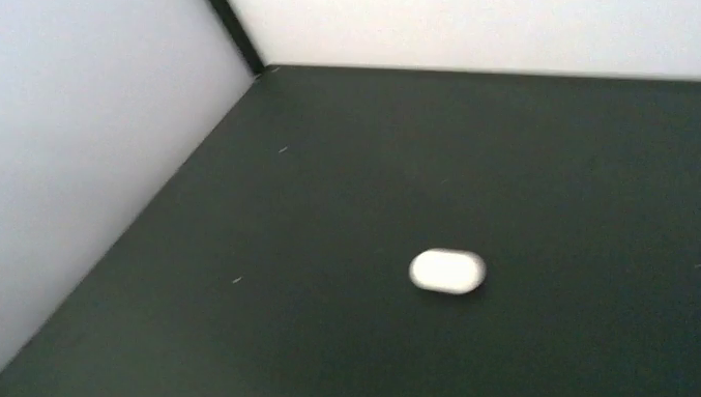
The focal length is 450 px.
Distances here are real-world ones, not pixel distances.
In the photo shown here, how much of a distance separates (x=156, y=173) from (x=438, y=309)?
594 mm

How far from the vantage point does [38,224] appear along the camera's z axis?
658mm

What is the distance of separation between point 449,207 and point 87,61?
1.931ft

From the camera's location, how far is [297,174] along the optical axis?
64.0 centimetres

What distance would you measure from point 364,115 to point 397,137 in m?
0.08

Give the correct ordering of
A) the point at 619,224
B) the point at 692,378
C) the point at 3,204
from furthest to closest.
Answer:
1. the point at 3,204
2. the point at 619,224
3. the point at 692,378

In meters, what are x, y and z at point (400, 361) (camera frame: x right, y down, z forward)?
(0.046, 0.152, 0.415)

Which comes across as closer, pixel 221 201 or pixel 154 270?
pixel 154 270

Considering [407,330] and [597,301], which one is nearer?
[597,301]

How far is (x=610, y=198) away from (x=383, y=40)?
0.41 meters

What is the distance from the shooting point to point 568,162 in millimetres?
493

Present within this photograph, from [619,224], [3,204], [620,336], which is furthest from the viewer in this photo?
[3,204]

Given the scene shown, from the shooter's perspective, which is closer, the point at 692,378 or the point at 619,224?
the point at 692,378

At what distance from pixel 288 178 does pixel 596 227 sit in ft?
1.27

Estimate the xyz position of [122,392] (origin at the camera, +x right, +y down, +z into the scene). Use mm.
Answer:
(-269, 229, 502)

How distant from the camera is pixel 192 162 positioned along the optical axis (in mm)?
764

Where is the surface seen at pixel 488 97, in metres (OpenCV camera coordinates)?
(0.179, -0.131, 0.604)

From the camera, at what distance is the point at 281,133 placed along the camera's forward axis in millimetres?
723

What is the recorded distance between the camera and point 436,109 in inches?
24.60

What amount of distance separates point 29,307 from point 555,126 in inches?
31.32

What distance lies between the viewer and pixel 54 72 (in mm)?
642

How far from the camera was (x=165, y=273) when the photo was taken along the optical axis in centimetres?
60.8

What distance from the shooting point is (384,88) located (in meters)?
0.70
